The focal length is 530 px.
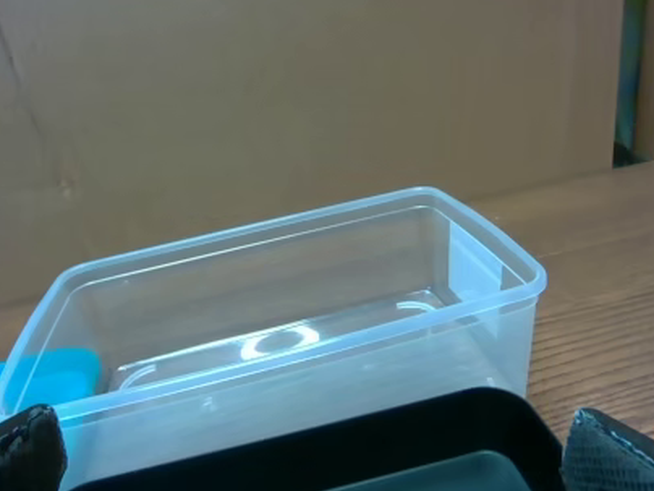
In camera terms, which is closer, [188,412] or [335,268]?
[188,412]

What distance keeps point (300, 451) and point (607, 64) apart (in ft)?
1.906

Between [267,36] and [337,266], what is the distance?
257 millimetres

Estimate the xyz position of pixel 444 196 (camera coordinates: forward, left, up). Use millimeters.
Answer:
(428, -95, 39)

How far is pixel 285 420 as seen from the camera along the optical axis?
0.296 meters

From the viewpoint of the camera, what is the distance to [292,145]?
1.935 ft

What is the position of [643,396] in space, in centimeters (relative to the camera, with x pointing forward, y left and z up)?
(33.8, -20.1, -9.6)

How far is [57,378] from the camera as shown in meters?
0.345

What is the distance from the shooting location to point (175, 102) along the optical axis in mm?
546

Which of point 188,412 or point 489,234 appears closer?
point 188,412

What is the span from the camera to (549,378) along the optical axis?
36.5cm

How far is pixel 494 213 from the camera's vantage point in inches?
24.55

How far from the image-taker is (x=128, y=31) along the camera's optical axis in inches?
20.04

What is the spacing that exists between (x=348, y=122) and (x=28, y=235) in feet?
1.252

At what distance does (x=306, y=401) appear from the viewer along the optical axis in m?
0.293

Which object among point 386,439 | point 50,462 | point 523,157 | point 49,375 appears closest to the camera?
point 50,462

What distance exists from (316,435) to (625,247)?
1.231ft

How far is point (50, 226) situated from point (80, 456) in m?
0.372

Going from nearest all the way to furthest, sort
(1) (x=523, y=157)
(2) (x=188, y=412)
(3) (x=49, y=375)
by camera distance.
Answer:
(2) (x=188, y=412) < (3) (x=49, y=375) < (1) (x=523, y=157)

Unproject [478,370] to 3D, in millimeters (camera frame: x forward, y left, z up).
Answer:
(315, -90, -74)

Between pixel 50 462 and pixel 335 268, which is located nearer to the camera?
pixel 50 462

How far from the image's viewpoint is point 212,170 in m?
0.585

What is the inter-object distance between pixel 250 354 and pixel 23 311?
31.1cm
